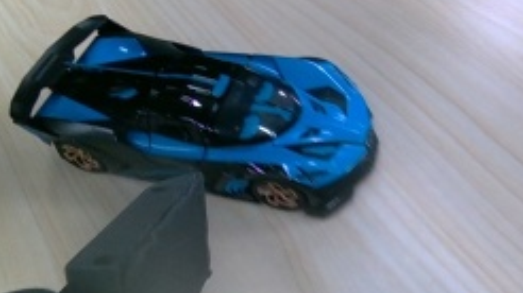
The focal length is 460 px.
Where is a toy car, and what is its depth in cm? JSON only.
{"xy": [147, 107], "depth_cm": 18.6}
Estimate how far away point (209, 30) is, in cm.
26.1
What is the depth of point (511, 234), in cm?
18.0
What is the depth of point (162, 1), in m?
0.279
